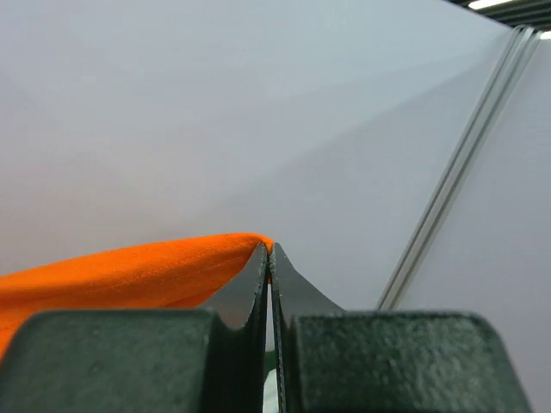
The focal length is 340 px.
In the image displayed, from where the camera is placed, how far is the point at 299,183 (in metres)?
0.60

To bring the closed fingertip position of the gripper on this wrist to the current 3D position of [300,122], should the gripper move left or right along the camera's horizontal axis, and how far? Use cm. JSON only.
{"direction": "right", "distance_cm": 5.0}

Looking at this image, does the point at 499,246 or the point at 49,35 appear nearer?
the point at 49,35

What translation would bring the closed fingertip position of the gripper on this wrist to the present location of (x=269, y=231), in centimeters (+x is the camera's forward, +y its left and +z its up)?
(49.2, 0.2, -2.9)

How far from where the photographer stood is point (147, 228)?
619 mm

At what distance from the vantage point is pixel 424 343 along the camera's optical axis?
0.03 m

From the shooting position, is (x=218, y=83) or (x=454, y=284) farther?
(x=454, y=284)

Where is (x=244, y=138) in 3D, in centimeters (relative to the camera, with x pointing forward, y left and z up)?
(56.4, 4.7, 11.3)

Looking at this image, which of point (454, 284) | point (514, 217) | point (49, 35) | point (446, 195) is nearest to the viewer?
point (49, 35)

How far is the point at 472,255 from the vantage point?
571 mm

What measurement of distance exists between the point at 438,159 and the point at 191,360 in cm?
66.3

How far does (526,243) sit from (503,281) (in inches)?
2.69

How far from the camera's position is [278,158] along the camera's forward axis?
0.58 metres

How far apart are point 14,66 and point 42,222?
0.857ft

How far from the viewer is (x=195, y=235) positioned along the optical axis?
63.3 cm

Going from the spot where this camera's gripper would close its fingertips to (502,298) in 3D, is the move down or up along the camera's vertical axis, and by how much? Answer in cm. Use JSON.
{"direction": "down", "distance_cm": 12.5}

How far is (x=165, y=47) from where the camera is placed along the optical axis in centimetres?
49.7

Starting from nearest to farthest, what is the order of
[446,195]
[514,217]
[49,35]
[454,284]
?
[49,35] < [514,217] < [454,284] < [446,195]

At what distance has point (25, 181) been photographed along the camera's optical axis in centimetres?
56.3

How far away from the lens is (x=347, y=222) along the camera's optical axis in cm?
64.8

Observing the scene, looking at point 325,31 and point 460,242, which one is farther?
point 460,242

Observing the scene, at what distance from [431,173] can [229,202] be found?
1.244ft

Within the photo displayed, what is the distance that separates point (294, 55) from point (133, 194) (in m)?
0.36

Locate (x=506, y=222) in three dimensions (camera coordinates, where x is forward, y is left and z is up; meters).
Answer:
(0.526, -0.375, -0.028)

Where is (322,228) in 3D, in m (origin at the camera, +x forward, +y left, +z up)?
(0.649, -0.098, -0.045)

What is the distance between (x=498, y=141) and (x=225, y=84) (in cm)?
46.3

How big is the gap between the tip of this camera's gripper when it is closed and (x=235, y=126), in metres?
0.44
